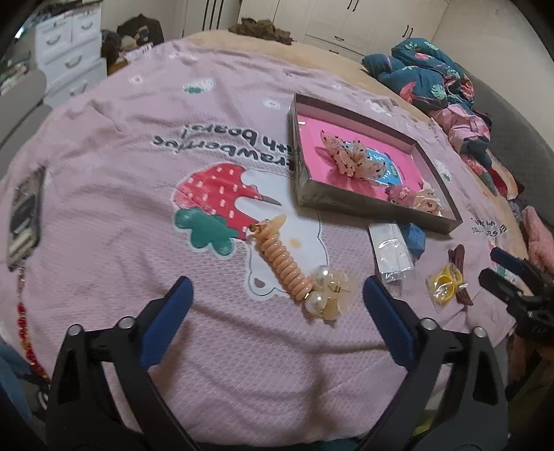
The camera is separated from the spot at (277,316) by 15.1 centimeters.
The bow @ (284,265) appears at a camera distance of 17.0 centimeters.
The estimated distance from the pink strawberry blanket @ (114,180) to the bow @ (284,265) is 19.5 centimeters.
